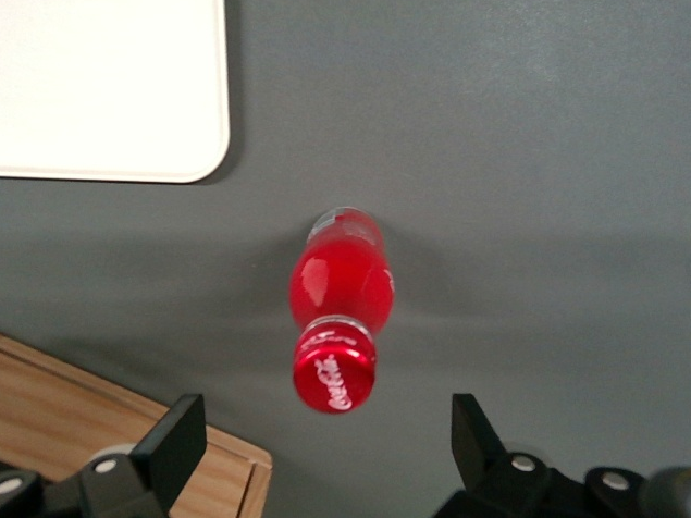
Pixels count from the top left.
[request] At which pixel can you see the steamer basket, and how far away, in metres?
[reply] Not visible.
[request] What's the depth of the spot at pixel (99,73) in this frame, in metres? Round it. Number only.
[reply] 0.27
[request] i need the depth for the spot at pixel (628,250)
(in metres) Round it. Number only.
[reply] 0.31
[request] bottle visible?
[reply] Yes.
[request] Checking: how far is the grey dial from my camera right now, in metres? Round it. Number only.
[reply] Not in the image.
